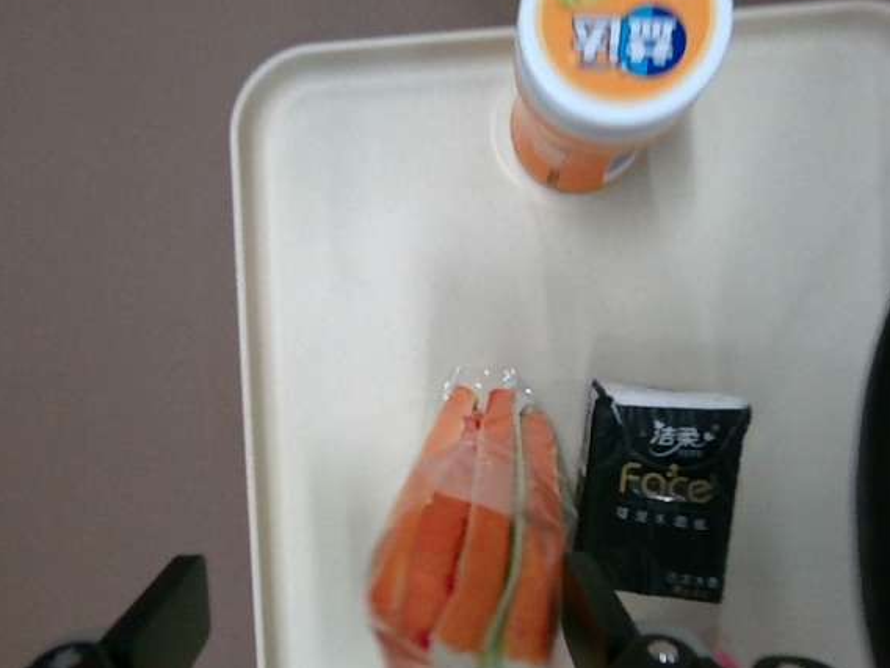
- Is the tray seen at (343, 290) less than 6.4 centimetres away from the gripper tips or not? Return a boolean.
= False
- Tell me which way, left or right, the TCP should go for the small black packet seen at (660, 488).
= right
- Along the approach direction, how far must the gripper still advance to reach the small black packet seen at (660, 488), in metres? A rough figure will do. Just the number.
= 0.05
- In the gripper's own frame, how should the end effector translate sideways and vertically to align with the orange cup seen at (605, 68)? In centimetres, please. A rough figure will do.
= right: 5 / up: 12
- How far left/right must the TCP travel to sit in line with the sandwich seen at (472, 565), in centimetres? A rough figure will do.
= right: 2
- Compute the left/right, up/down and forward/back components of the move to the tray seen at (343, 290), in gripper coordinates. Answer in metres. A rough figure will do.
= left: 0.02 / up: 0.07 / forward: 0.10
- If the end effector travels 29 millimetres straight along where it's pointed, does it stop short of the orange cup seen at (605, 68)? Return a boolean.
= False
